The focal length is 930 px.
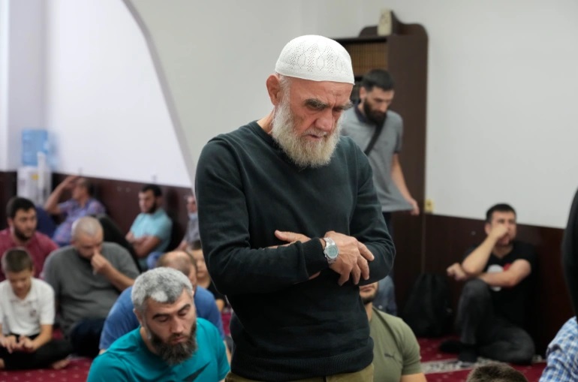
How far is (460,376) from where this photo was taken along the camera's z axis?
529 centimetres

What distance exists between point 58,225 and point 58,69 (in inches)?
69.2

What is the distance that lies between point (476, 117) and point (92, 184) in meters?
4.56

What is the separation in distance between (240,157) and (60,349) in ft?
13.1

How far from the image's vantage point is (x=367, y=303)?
364cm

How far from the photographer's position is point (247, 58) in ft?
18.5

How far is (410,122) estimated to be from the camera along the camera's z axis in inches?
255

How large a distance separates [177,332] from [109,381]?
0.94 feet

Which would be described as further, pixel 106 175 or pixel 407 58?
pixel 106 175

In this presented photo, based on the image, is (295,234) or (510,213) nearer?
(295,234)

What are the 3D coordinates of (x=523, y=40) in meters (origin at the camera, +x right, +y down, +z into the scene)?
(1.49, -0.96, 5.90)

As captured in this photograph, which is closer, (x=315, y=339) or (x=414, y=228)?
(x=315, y=339)

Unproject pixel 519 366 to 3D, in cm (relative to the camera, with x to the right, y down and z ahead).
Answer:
(136, 104, 547)

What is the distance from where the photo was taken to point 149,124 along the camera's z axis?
8.70 m

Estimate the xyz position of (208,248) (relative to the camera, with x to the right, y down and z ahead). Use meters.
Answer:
(-0.17, 0.12, 1.94)

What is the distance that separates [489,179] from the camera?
619cm

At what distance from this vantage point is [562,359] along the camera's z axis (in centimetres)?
297

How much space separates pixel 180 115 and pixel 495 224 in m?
2.06

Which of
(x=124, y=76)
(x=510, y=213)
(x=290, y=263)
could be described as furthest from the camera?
(x=124, y=76)

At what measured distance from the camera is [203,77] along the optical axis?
17.8 ft

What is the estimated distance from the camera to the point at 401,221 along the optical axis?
21.5 feet

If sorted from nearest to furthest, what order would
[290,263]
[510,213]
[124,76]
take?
[290,263] < [510,213] < [124,76]

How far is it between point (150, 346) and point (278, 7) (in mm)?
3090
